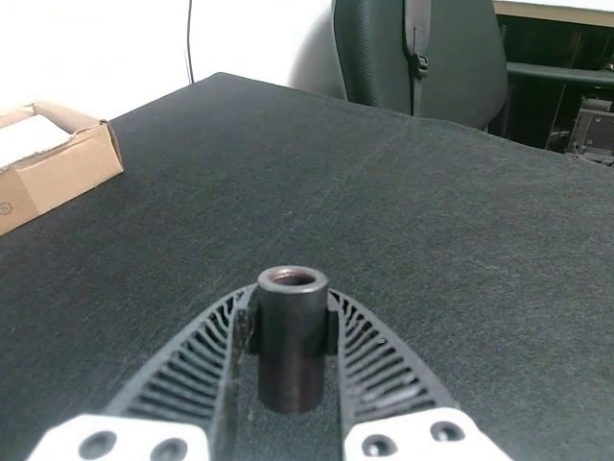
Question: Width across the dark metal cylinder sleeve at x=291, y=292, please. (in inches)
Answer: roughly 0.8 in

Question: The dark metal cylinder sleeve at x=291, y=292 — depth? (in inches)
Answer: Maybe 4.6 in.

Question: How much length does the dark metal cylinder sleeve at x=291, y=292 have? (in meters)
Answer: Approximately 0.042 m.

